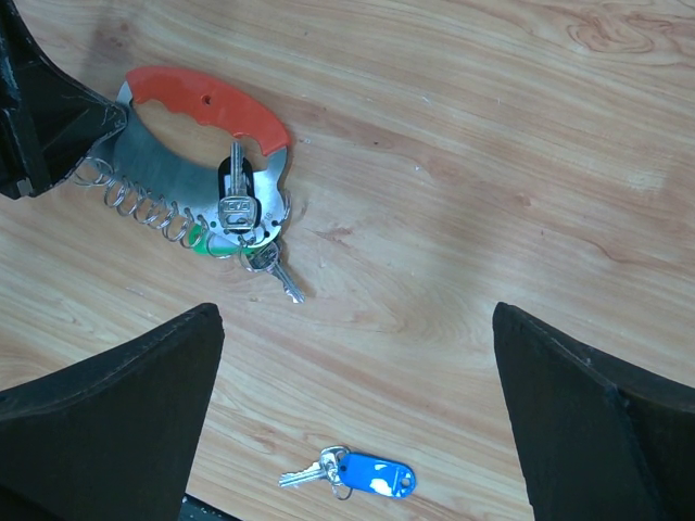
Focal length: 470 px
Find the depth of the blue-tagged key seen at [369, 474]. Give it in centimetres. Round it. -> 29 centimetres
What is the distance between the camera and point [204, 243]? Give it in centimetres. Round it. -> 30 centimetres
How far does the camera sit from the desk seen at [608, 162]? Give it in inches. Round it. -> 10 inches
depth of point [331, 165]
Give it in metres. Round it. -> 0.28 metres
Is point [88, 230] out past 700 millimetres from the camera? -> No
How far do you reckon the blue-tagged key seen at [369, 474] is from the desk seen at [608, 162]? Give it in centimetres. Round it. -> 23 centimetres
